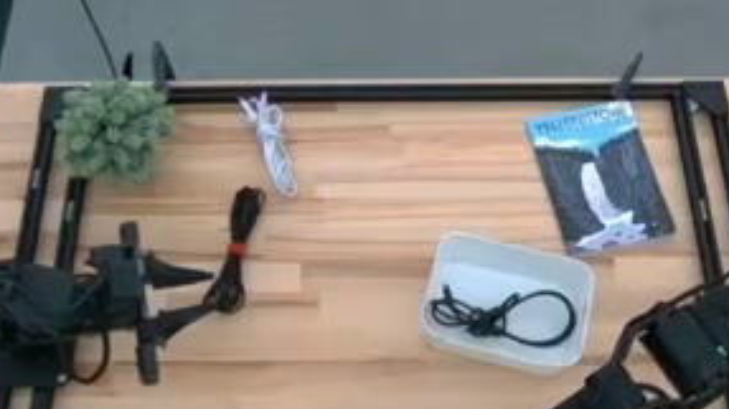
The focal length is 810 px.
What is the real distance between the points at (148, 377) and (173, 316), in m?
0.074
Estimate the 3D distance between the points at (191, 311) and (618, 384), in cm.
47.0
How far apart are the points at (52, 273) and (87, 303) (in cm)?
7.9
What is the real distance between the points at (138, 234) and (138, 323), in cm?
10.0
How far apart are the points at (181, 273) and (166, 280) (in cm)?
2.5
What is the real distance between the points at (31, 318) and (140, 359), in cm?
12.2
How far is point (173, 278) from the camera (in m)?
0.930
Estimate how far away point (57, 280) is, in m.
0.798
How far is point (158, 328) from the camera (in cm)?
88.0
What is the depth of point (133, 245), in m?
0.906
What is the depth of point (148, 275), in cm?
92.2
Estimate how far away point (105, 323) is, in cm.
87.7
